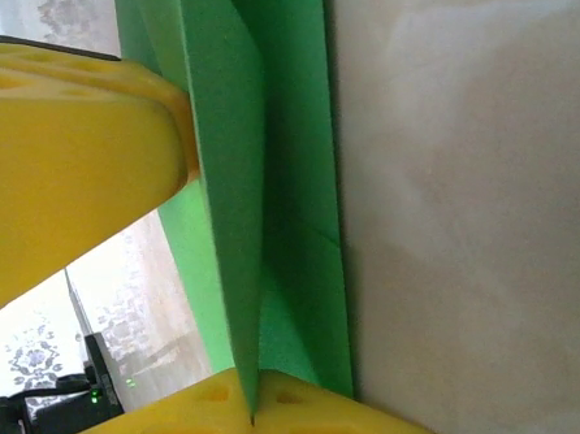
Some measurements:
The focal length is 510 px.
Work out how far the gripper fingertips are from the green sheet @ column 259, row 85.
5.6 cm.
